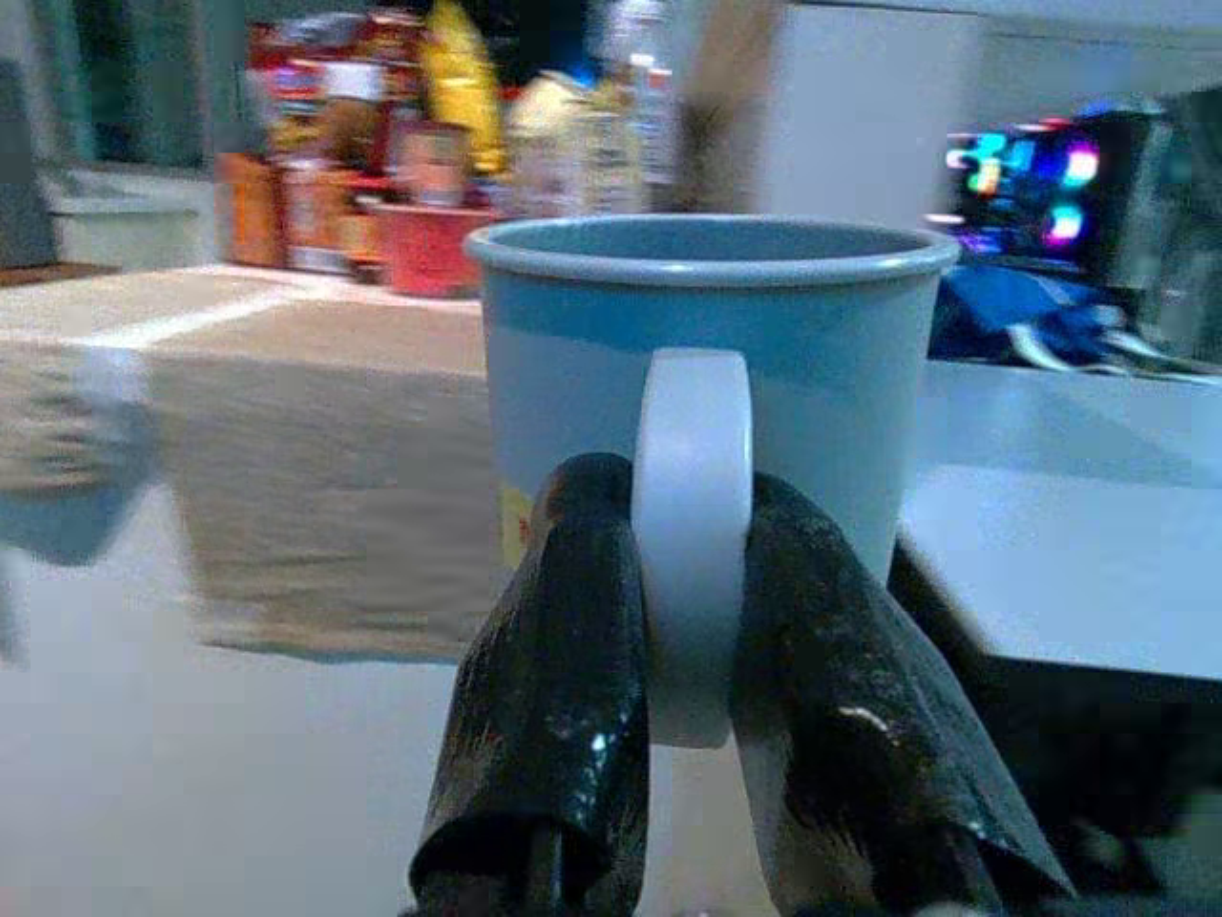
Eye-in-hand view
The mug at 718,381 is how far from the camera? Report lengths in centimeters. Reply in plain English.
From where the picture was taken, the mug at 718,381 is about 8.9 cm away.

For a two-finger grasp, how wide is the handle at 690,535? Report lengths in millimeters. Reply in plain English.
A grasp on the handle at 690,535 requires a jaw opening of about 10 mm.

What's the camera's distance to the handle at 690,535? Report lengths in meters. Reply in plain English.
The distance between the lens and the handle at 690,535 is 0.075 m.

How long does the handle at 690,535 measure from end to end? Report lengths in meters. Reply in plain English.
Along its longest axis, the handle at 690,535 measures 0.046 m.

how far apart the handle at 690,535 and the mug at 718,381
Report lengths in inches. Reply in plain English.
Measured in 3D, the distance from the handle at 690,535 to the mug at 718,381 is 0.9 in.

